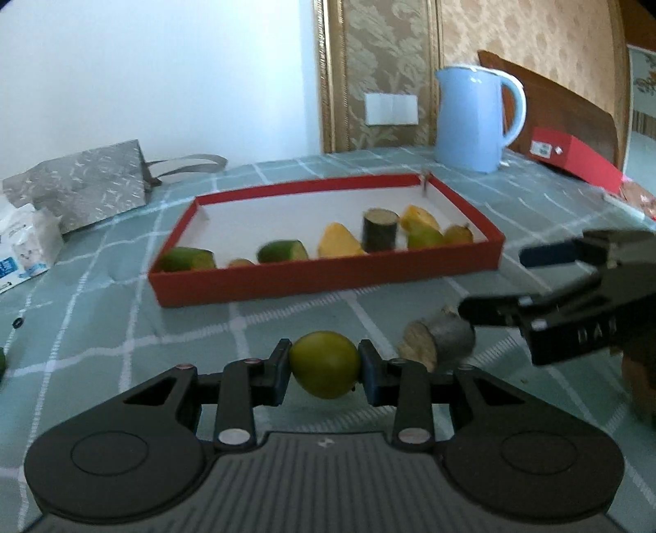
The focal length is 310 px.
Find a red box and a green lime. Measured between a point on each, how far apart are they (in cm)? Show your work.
Red box: at (574, 154), depth ~ 55.1 cm
Green lime: at (324, 363), depth ~ 12.7 cm
Offset in the image plane ~ 72.9 cm
Depth offset = 55.1 - 12.7 = 42.4 cm
Distance = sqrt(offset in the image plane**2 + depth offset**2) = sqrt(72.9**2 + 42.4**2) = 84.3 cm
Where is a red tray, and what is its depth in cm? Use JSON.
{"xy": [328, 275], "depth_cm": 24.0}
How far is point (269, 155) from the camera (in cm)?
78.9
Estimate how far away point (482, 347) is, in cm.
18.8
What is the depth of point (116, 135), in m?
0.590
